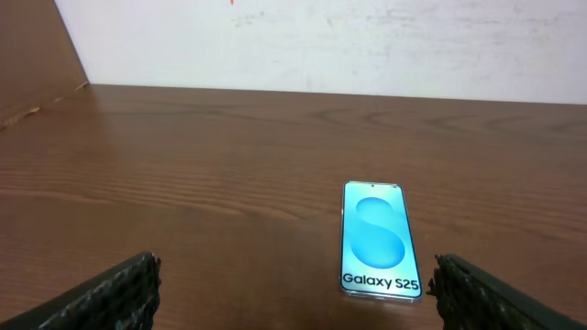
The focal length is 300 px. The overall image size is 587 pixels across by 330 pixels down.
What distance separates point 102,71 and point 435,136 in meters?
0.672

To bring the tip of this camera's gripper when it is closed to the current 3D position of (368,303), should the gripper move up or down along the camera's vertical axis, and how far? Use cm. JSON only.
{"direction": "down", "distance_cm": 8.2}

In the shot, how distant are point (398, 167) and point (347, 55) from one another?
0.865 ft

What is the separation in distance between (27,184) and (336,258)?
39.1 cm

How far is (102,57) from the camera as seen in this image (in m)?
0.612

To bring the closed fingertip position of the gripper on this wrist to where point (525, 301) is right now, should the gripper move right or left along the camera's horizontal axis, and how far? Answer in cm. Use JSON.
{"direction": "right", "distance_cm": 5.0}

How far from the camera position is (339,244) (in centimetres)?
29.8

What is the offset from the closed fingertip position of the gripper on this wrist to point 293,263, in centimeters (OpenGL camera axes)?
(-0.1, -5.9, -18.5)

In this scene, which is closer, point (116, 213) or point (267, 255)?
point (267, 255)

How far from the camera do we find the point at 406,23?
1.692 ft

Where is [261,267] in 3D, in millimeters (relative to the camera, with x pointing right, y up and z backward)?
(-32, -95, -277)

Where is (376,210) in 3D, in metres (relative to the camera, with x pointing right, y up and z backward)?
(0.088, -0.049, -0.324)

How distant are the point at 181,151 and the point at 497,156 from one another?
0.453m

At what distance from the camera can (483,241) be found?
0.299 metres

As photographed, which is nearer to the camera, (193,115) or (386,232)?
(386,232)

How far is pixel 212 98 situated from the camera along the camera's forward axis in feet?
1.909

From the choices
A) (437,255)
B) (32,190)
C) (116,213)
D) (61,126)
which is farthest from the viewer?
(61,126)

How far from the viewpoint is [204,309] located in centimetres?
24.4

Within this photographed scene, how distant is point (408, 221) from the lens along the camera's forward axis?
0.319 m

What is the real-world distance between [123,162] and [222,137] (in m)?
0.141

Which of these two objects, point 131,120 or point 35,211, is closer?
point 35,211

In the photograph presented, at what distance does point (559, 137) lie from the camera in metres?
0.461

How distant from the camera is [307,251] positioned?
291 millimetres

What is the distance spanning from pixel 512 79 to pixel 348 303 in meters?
0.548

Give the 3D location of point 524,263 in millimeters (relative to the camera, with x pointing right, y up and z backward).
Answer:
(215, -93, -278)

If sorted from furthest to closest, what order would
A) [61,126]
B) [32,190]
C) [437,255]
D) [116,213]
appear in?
1. [61,126]
2. [32,190]
3. [116,213]
4. [437,255]

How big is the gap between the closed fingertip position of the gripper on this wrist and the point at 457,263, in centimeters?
4.9
